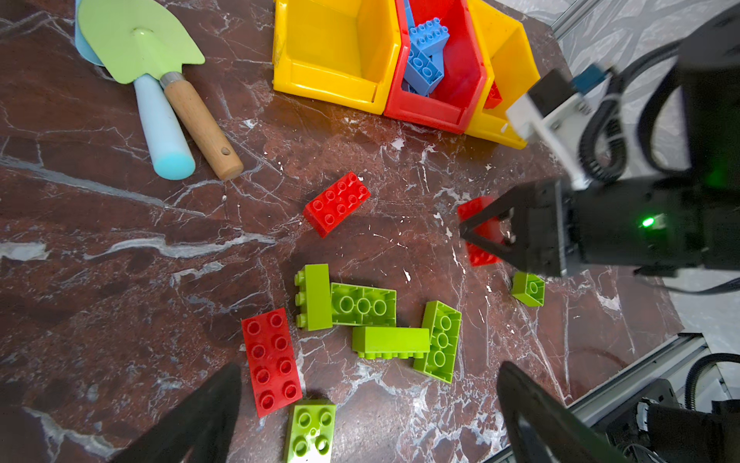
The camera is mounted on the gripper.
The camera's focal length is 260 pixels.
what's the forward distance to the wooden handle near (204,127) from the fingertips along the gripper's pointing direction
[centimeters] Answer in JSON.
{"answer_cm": 17}
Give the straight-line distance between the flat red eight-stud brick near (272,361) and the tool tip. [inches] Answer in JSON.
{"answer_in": 5}
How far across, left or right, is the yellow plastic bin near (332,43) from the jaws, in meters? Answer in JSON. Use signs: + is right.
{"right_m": -0.04}
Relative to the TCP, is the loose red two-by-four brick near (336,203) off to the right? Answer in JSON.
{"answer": false}
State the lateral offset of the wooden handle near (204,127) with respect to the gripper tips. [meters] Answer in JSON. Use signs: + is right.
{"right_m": -0.13}
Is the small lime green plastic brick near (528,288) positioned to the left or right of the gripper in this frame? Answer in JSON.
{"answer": "right"}
